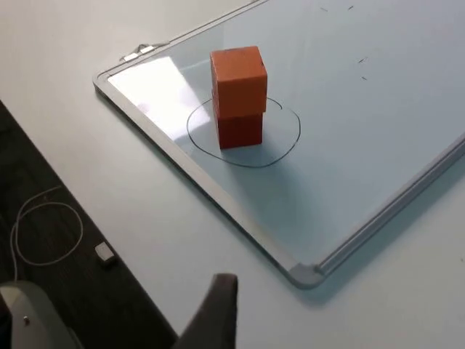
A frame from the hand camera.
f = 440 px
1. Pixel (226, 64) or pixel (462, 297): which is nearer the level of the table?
pixel (462, 297)
